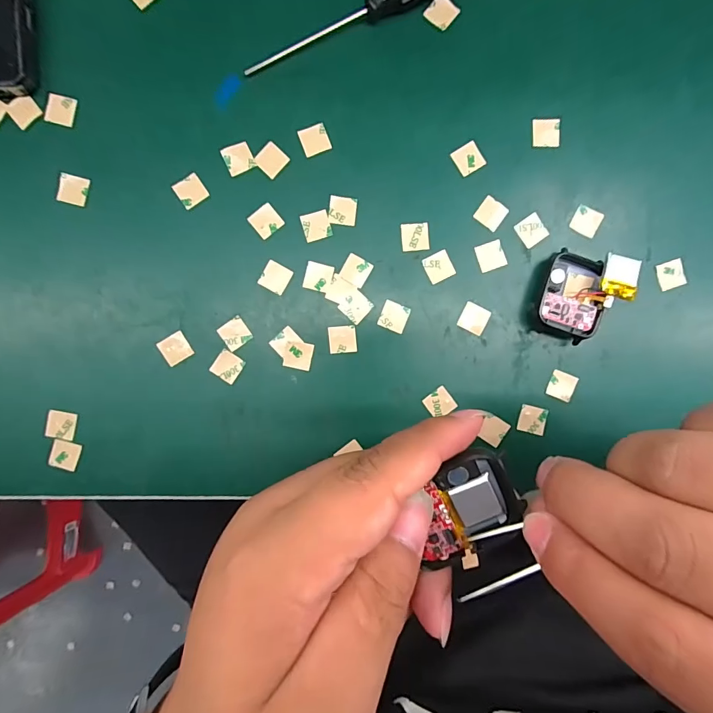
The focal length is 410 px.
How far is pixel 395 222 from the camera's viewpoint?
0.762ft

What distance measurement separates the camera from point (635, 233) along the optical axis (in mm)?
236

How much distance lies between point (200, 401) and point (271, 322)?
62mm

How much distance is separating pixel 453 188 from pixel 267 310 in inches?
5.00

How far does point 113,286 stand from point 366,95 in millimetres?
179

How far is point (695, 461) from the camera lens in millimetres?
99

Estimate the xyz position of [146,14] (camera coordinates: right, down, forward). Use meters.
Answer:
(-0.117, -0.190, 0.227)

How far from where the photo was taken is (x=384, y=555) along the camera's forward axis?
0.413 feet

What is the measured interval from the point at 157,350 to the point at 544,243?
23.0 cm

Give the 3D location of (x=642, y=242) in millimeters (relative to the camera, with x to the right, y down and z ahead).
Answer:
(166, -66, 236)

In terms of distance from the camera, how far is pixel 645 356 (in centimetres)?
23.8

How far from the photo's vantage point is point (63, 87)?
0.227 meters

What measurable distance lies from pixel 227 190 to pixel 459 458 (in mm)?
192

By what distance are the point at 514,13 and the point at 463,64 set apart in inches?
1.58

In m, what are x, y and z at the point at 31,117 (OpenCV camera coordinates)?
(-0.181, -0.133, 0.226)

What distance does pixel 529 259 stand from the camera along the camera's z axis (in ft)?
0.771

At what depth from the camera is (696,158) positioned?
9.38 inches

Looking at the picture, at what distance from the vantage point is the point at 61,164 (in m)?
0.230
